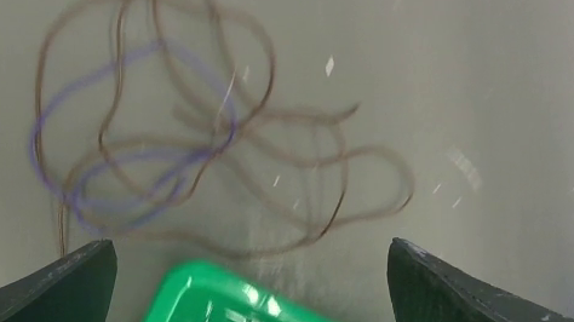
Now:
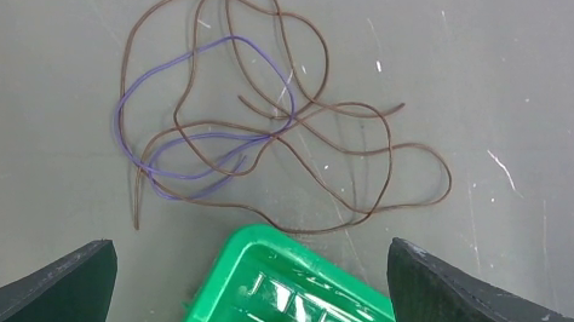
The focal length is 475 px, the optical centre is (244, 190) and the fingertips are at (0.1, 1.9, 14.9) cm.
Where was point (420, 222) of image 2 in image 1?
[382, 233]
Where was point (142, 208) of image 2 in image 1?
[69, 242]
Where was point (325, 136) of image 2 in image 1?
[273, 148]
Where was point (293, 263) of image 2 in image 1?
[238, 299]
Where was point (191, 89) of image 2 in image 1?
[119, 105]
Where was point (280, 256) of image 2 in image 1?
[223, 293]
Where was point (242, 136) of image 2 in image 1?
[180, 154]
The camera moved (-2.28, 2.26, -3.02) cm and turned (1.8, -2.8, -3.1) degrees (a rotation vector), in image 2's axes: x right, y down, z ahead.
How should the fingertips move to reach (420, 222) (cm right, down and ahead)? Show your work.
Same point in image 1: (382, 233)
Lens distortion: small
Without the rotation = (382, 233) rotated by (-1.8, 2.8, 3.1) degrees = (405, 257)
Parallax in y = 257 - 222 = 35 px
Pixels from centre = 257 - 190 = 67 px
Depth = (focal length × move down - pixels from centre × move ahead) / parallax = (475 × 2.26 - 67 × (-3.02)) / 35 = (1073.5 - (-202.34)) / 35 = 1275.84 / 35 = 36.5 cm
Right of the camera = (x - centre x) × depth / focal length = (420 - 244) × 36.5 / 475 = 13.5 cm
Down from the camera = (y - centre y) × depth / focal length = (222 - 190) × 36.5 / 475 = 2.5 cm
From the fingertips = (right, down, depth) - fingertips = (13.5, 2.5, 36.5) - (0.1, 1.9, 14.9) = (13.4, 0.6, 21.6) cm
Between the fingers? no
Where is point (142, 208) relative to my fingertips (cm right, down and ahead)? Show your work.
Same point in image 1: (69, 242)
Lens distortion: small
Without the rotation = (69, 242) rotated by (-1.8, 2.8, 3.1) degrees = (91, 247)
Parallax in x = 91 - 142 = -51 px
Pixels from centre = 91 - 244 = -153 px
Depth = (focal length × move right - pixels from centre × move ahead) / parallax = (475 × (-2.28) - (-153) × (-3.02)) / (-51) = (-1083 - 462.06) / (-51) = -1545.06 / (-51) = 30.3 cm
Right of the camera = (x - centre x) × depth / focal length = (142 - 244) × 30.3 / 475 = -6.5 cm
Down from the camera = (y - centre y) × depth / focal length = (208 - 190) × 30.3 / 475 = 1.1 cm
From the fingertips = (right, down, depth) - fingertips = (-6.5, 1.1, 30.3) - (0.1, 1.9, 14.9) = (-6.6, -0.8, 15.4) cm
Between the fingers? no
